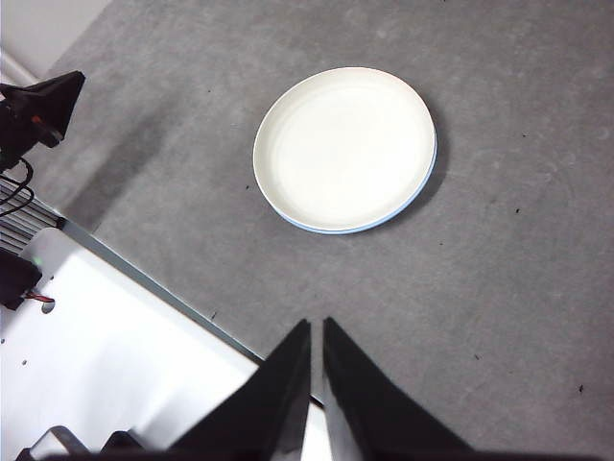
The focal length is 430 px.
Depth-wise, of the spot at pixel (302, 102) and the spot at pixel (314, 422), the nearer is the spot at pixel (314, 422).
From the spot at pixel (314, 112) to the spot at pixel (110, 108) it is 329 millimetres.
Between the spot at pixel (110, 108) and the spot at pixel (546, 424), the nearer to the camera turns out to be the spot at pixel (546, 424).
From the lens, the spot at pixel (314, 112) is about 527 millimetres away.
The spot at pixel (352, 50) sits 569 millimetres from the camera.
